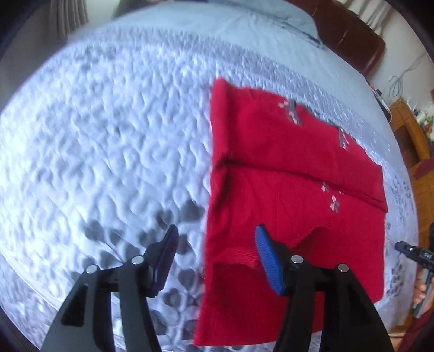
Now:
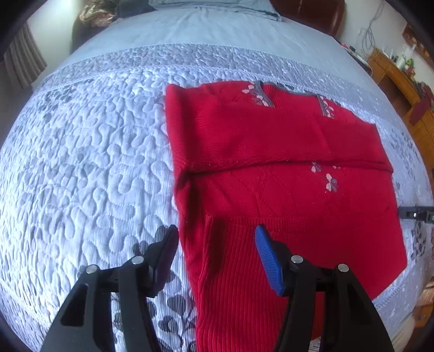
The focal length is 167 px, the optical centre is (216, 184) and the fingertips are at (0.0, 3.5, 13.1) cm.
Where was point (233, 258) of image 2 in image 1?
[248, 245]
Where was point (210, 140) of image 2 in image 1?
[248, 137]
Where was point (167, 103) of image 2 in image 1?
[214, 93]
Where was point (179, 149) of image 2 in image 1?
[221, 137]
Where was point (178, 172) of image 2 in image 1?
[217, 156]
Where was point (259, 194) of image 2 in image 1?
[279, 196]
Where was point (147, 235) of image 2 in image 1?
[174, 205]
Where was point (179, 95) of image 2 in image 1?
[226, 90]
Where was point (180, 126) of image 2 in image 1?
[224, 117]
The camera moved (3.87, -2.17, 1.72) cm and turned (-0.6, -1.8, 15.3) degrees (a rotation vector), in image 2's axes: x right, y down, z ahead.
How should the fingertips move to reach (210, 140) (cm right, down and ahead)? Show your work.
Same point in image 1: (248, 137)
Lens distortion: small
Without the rotation = (248, 137) rotated by (0.6, 1.8, -15.3) degrees = (240, 127)
Parallax in x = 240 − 210 = 30 px
Pixels from centre = 240 − 216 = 24 px
Depth = (focal length × move right − pixels from centre × move ahead) ÷ parallax = (167 × 3.87 − 24 × 1.72) ÷ 30 = (646.29 − 41.28) ÷ 30 = 605.01 ÷ 30 = 20.2 cm
Right of the camera = (x − centre x) × depth ÷ focal length = (210 − 216) × 20.2 ÷ 167 = -0.7 cm
Down from the camera = (y − centre y) × depth ÷ focal length = (140 − 184) × 20.2 ÷ 167 = -5.3 cm
From the fingertips = (right, down, depth) − fingertips = (-0.7, -5.3, 20.2) − (0.0, 3.5, 13.1) = (-0.7, -8.8, 7.1) cm
Between the fingers? no
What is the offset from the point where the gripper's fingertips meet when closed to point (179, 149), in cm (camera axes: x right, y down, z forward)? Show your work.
Same point in image 1: (221, 137)
Lens distortion: small
Without the rotation = (221, 137) rotated by (0.6, 1.8, -15.3) degrees = (213, 135)
Parallax in x = 213 − 179 = 34 px
Pixels from centre = 213 − 216 = -3 px
Depth = (focal length × move right − pixels from centre × move ahead) ÷ parallax = (167 × 3.87 − (-3) × 1.72) ÷ 34 = (646.29 − (-5.16)) ÷ 34 = 651.45 ÷ 34 = 19.2 cm
Right of the camera = (x − centre x) × depth ÷ focal length = (179 − 216) × 19.2 ÷ 167 = -4.3 cm
Down from the camera = (y − centre y) × depth ÷ focal length = (149 − 184) × 19.2 ÷ 167 = -4.0 cm
From the fingertips = (right, down, depth) − fingertips = (-4.3, -4.0, 19.2) − (0.0, 3.5, 13.1) = (-4.3, -7.5, 6.1) cm
Between the fingers? no
